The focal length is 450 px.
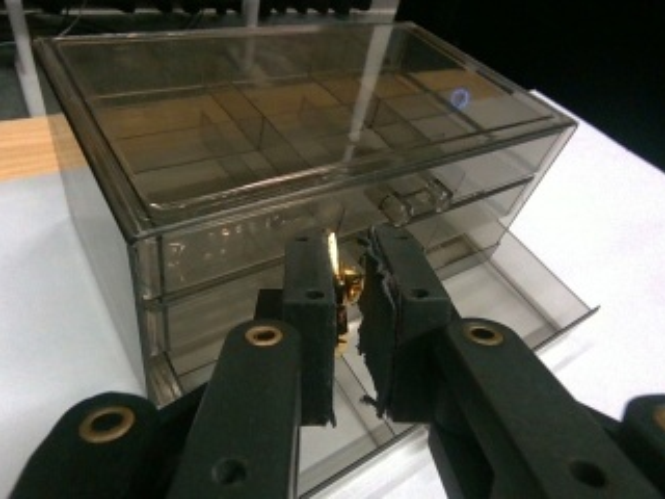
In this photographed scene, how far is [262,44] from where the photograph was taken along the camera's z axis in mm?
233

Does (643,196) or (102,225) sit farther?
(643,196)

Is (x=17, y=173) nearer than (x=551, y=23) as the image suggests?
Yes

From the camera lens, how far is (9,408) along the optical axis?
6.90 inches

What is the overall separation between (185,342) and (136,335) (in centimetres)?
1.9

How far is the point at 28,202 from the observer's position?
0.249 meters

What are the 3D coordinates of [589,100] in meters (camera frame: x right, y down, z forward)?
(0.496, -0.288, 0.903)

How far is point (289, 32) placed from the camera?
24.9 centimetres

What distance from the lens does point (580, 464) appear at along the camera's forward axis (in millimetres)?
50

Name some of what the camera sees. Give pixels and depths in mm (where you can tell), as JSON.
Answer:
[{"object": "bottom drawer", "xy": [526, 298], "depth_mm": 287}, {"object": "smoky clear drawer box", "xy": [279, 177]}]

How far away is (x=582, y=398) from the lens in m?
0.252

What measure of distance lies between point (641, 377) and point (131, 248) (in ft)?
0.947

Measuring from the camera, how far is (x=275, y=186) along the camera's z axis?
0.151 meters

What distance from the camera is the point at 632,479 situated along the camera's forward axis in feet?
0.158

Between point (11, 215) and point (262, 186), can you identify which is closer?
point (262, 186)

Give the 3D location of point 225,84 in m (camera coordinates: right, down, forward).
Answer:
(-0.049, -0.075, 0.202)

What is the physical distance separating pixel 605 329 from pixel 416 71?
0.198m

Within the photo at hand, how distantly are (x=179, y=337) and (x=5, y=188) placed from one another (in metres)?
0.175
